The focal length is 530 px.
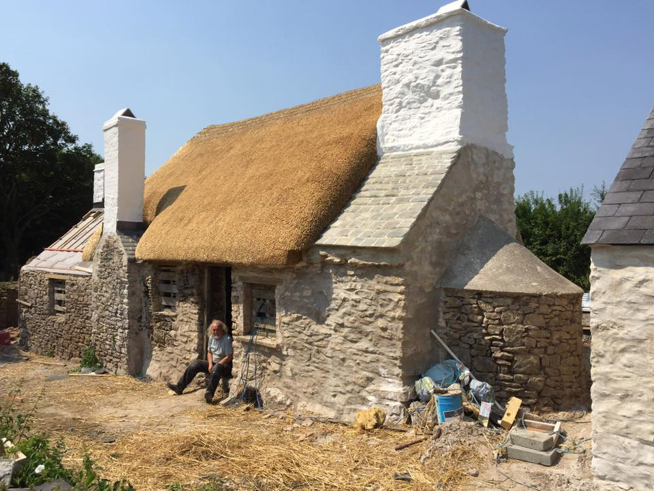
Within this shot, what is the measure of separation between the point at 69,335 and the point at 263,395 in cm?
665

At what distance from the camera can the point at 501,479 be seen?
17.2 ft

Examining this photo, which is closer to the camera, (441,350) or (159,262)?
(441,350)

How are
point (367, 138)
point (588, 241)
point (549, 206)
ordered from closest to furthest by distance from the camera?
point (588, 241), point (367, 138), point (549, 206)

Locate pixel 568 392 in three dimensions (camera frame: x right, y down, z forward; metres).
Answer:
(3.13, 1.90, 6.90)

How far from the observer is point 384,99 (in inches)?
353

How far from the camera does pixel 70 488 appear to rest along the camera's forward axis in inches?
173

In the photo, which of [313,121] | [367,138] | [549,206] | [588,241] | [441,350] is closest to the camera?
[588,241]

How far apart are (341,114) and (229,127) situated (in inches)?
172

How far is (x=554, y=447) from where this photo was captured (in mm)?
5707

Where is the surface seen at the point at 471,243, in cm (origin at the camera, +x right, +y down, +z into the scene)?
(214, -3, 792)

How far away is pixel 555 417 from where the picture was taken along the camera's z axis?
6.70m

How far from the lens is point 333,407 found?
746 centimetres

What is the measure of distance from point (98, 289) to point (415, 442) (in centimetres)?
833

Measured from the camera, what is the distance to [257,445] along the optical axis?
6508 millimetres

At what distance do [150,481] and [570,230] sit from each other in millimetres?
18239

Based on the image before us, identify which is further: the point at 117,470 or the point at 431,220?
the point at 431,220

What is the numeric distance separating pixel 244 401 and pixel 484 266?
4.29 metres

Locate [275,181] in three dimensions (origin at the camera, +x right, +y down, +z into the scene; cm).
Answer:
(-89, -111, 920)

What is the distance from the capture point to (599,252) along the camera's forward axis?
15.9 ft

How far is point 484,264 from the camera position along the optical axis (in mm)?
7379

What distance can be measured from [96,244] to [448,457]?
994cm

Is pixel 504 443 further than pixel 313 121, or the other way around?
pixel 313 121
